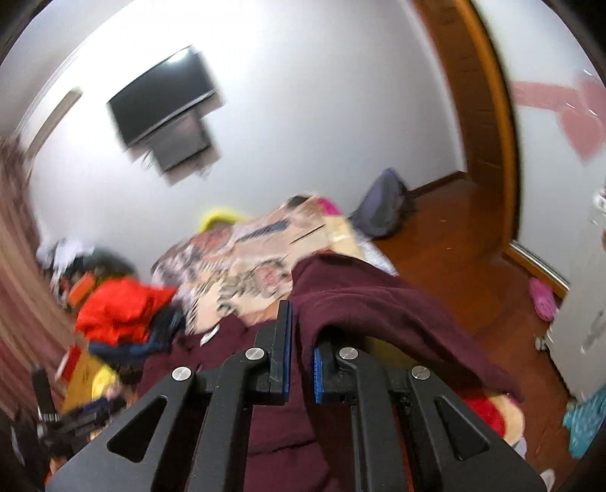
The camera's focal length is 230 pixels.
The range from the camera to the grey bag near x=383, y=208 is 140.8 cm.
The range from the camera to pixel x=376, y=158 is 156.8 cm.
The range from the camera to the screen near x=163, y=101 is 109.2 cm.
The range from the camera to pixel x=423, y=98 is 137.5 cm.
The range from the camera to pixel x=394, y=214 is 142.4 cm.
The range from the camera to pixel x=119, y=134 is 111.9 cm.
